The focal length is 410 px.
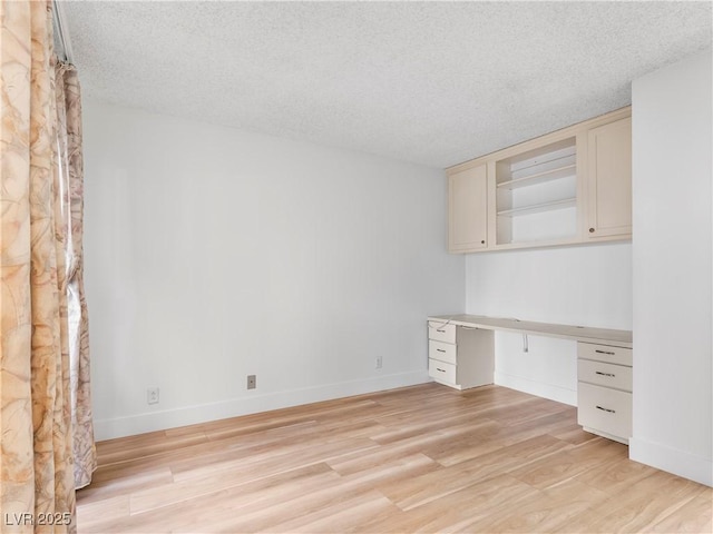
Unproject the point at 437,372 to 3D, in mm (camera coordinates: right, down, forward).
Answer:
(883, 1151, 4430)

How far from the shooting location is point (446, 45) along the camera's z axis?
222cm

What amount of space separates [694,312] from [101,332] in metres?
3.84

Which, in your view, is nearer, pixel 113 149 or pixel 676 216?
pixel 676 216

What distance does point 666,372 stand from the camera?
2.45 metres

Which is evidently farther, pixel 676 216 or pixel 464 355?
pixel 464 355

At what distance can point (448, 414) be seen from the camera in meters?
3.48

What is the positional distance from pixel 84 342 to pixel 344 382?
233 centimetres

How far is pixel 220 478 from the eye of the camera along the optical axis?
2391 mm

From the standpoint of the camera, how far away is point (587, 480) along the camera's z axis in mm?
2355

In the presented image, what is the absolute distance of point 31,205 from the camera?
107 centimetres

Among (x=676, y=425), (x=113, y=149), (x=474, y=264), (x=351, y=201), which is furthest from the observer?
(x=474, y=264)

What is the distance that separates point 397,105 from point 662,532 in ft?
9.54

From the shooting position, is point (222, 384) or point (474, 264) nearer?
point (222, 384)

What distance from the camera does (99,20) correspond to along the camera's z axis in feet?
6.61

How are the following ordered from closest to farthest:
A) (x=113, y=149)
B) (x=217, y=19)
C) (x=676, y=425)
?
(x=217, y=19) → (x=676, y=425) → (x=113, y=149)

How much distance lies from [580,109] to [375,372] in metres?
2.96

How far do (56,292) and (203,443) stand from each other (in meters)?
2.09

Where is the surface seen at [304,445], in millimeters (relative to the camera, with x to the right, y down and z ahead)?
(-366, 1262, 2859)

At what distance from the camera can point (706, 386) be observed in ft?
7.48

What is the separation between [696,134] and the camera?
234 centimetres

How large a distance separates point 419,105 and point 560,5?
1.22 metres

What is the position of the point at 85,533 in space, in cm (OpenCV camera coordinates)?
(-126, 124, 189)
